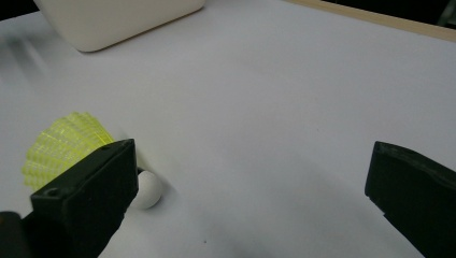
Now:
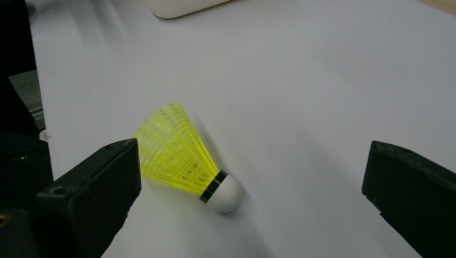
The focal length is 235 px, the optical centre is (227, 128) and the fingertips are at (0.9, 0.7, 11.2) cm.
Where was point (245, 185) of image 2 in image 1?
[169, 179]
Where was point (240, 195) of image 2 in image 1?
[161, 187]
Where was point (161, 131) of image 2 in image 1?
[66, 138]
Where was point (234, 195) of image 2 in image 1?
[153, 188]
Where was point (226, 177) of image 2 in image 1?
[142, 172]
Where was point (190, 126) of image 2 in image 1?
[101, 131]
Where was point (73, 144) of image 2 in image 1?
out of view
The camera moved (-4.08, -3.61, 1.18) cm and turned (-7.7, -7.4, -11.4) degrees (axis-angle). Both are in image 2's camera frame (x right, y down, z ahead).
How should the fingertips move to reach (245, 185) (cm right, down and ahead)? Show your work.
Same point in image 1: (169, 179)
Lens distortion: small
With the camera's turn undone = (169, 179) rotated by (7.7, 7.4, 11.4) degrees = (195, 137)
Disparity in x = 195 - 245 = -50 px
Pixels from centre = 195 - 227 = -32 px
Depth = (focal length * move right - pixels from centre * move ahead) / disparity = (235 * (-4.08) - (-32) * 1.18) / (-50) = (-958.8 - (-37.76)) / (-50) = -921.04 / (-50) = 18.4 cm
Right of the camera = (x - centre x) * depth / focal length = (245 - 227) * 18.4 / 235 = 1.4 cm
Down from the camera = (y - centre y) * depth / focal length = (185 - 128) * 18.4 / 235 = 4.5 cm
From the fingertips = (right, down, depth) - fingertips = (1.4, 4.5, 18.4) - (0.9, 0.7, 11.2) = (0.5, 3.8, 7.2) cm
Is that point where the fingertips would close? no
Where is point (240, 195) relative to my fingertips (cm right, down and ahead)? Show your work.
Same point in image 1: (161, 187)
Lens distortion: small
With the camera's turn undone = (161, 187) rotated by (7.7, 7.4, 11.4) degrees = (187, 143)
Disparity in x = 187 - 240 = -53 px
Pixels from centre = 187 - 227 = -40 px
Depth = (focal length * move right - pixels from centre * move ahead) / disparity = (235 * (-4.08) - (-40) * 1.18) / (-53) = (-958.8 - (-47.2)) / (-53) = -911.6 / (-53) = 17.2 cm
Right of the camera = (x - centre x) * depth / focal length = (240 - 227) * 17.2 / 235 = 1.0 cm
Down from the camera = (y - centre y) * depth / focal length = (195 - 128) * 17.2 / 235 = 4.9 cm
From the fingertips = (right, down, depth) - fingertips = (1.0, 4.9, 17.2) - (0.9, 0.7, 11.2) = (0.1, 4.2, 6.0) cm
Is that point where the fingertips would close? no
